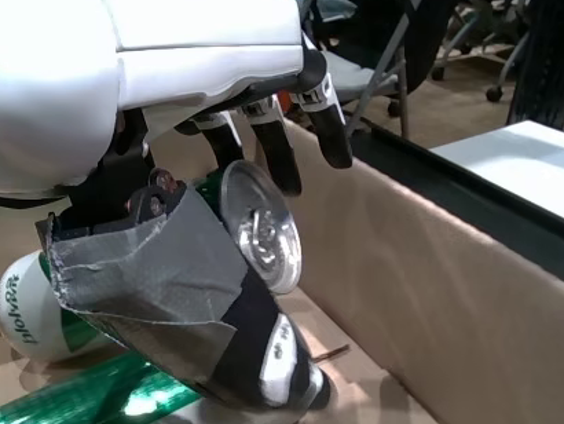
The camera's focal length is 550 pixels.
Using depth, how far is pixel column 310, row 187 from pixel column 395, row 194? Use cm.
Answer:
Roughly 6 centimetres.
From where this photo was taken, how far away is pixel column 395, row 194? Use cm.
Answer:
Roughly 23 centimetres.
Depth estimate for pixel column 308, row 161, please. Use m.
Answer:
Roughly 0.27 metres.
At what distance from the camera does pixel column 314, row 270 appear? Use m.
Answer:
Roughly 0.29 metres.
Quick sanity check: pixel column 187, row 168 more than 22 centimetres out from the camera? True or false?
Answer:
True.
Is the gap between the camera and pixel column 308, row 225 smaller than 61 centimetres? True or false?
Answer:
True.
